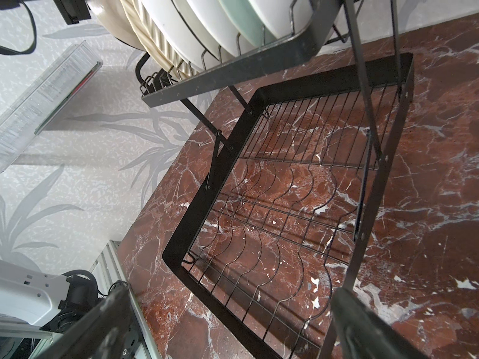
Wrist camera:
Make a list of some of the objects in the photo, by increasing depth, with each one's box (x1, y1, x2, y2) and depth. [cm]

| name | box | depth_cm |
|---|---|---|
| white plate | [219, 0, 275, 47] | 12.6 |
| white plate | [187, 0, 256, 57] | 13.6 |
| white plate | [172, 0, 233, 62] | 14.9 |
| white plate | [135, 0, 219, 70] | 15.6 |
| white plate | [121, 0, 194, 78] | 21.6 |
| black metal dish rack | [136, 0, 414, 358] | 35.0 |

